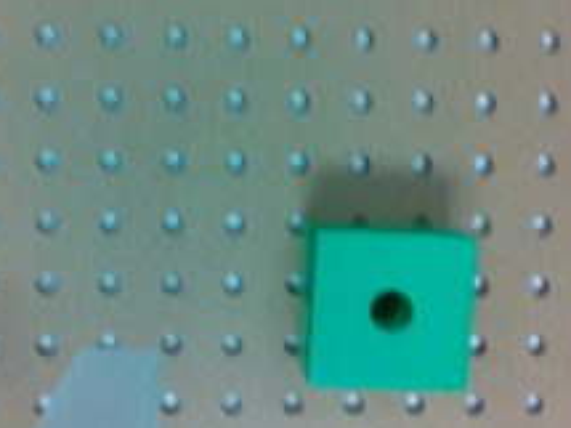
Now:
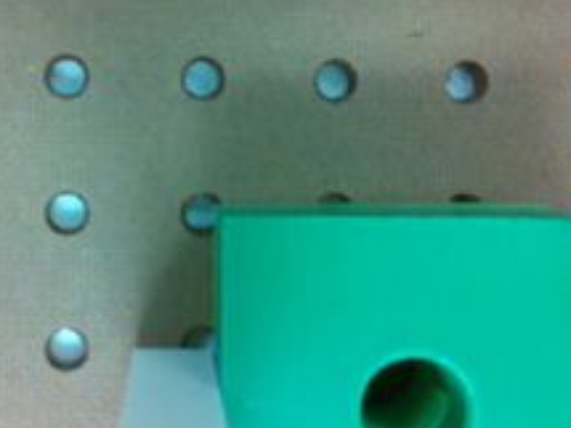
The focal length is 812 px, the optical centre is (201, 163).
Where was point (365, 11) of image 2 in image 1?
[374, 131]
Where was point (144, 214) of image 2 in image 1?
[270, 225]
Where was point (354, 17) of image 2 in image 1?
[369, 134]
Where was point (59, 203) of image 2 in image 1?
[231, 220]
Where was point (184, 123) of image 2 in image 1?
[289, 184]
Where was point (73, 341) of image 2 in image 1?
[236, 283]
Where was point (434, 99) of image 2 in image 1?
[406, 172]
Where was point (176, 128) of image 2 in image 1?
[285, 186]
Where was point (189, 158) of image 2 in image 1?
[291, 200]
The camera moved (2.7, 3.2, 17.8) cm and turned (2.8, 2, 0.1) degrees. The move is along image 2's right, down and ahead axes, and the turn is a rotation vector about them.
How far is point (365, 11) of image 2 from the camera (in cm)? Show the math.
Match in image 1: (374, 131)
Lens distortion: small
Without the rotation = (374, 131) rotated by (-2.8, -2, -0.1) degrees = (344, 171)
Parallax in y = 171 - 11 = 160 px
Pixels from centre = 171 - 163 = 8 px
Depth = (focal length * move down - pixels from centre * move ahead) / parallax = (812 * 3.2 - 8 * 17.8) / 160 = (2598.4 - 142.4) / 160 = 2456 / 160 = 15.3 cm
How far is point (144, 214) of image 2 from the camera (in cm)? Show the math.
Match in image 1: (270, 225)
Lens distortion: small
Without the rotation = (270, 225) rotated by (-2.8, -2, -0.1) degrees = (242, 265)
Parallax in x = 242 - 144 = 98 px
Pixels from centre = 242 - 201 = 41 px
Depth = (focal length * move right - pixels from centre * move ahead) / parallax = (812 * 2.7 - 41 * 17.8) / 98 = (2192.4 - 729.8) / 98 = 1462.6 / 98 = 14.9 cm
